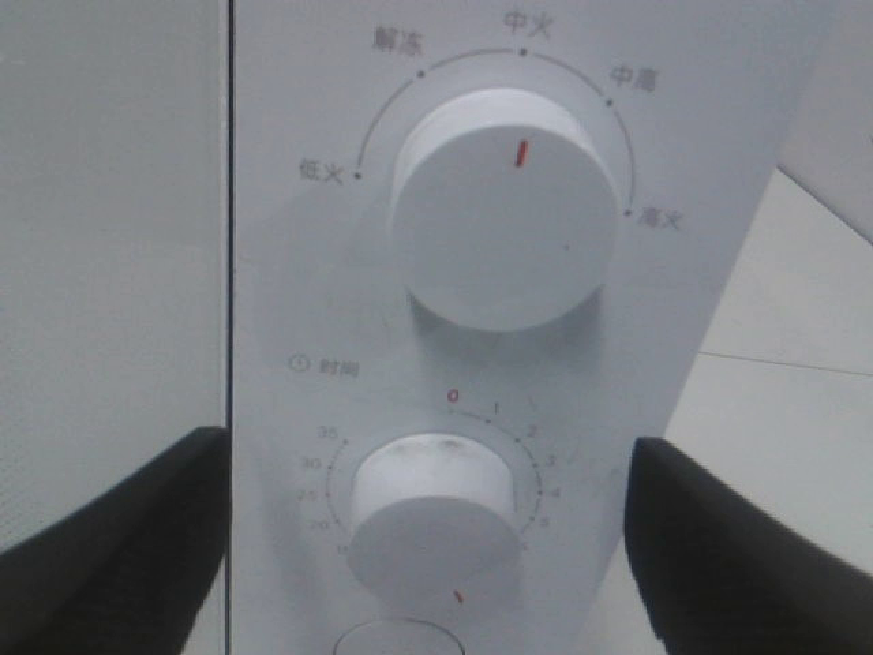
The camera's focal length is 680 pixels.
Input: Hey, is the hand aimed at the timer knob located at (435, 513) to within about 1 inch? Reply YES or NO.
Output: YES
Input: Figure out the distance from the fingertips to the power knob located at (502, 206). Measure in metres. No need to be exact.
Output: 0.05 metres, roughly.
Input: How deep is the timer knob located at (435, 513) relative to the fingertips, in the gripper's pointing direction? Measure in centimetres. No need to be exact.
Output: 1 centimetre along the approach axis.
